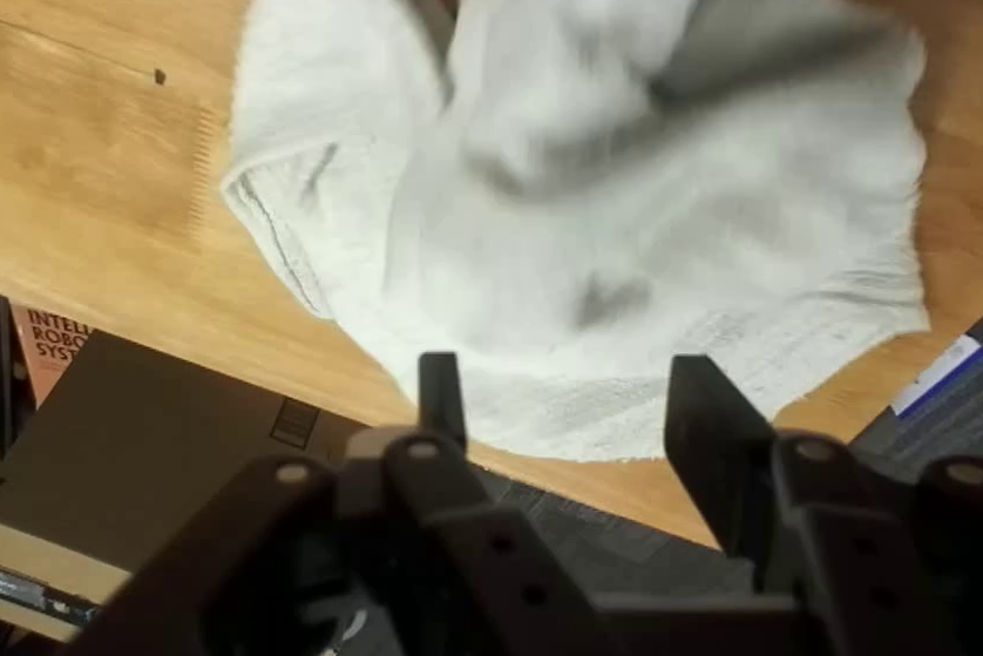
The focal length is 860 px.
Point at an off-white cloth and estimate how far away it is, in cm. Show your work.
Location: (526, 249)
Edges: (229, 165), (924, 160)
Size in pixels = √((924 − 229)² + (165 − 160)²) = 695 px
Physical size ≈ 21.5 cm
Depth = focal length × physical size / size in pixels = 860 × 21.5 / 695 = 26.6 cm
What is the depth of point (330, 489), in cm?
11.7
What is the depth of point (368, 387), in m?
0.391
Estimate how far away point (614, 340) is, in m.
0.283
